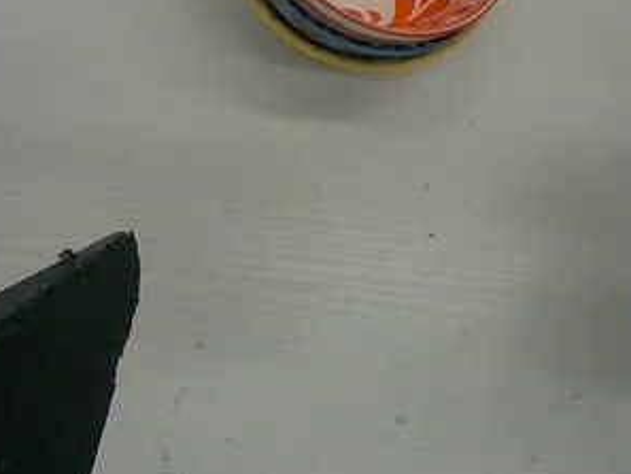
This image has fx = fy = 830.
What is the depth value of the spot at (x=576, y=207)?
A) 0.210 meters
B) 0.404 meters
B
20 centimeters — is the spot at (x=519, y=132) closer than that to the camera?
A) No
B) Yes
A
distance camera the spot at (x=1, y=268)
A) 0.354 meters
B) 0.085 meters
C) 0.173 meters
A
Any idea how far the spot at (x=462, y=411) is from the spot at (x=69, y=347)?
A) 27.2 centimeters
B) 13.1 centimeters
A
